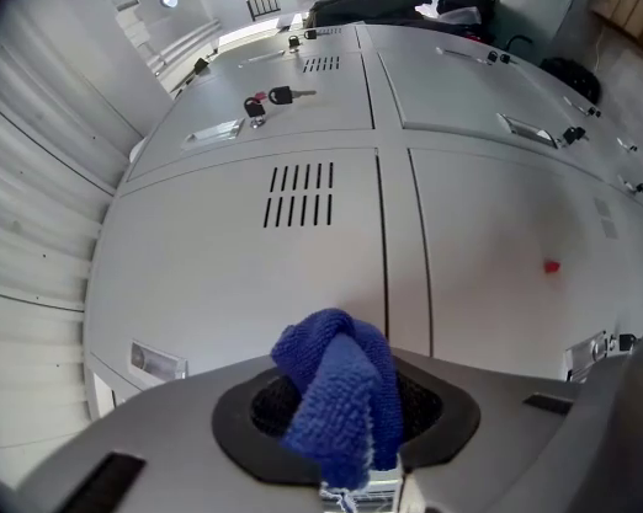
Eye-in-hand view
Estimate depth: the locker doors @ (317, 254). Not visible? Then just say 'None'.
141 millimeters.
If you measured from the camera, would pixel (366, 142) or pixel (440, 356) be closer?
Pixel (440, 356).
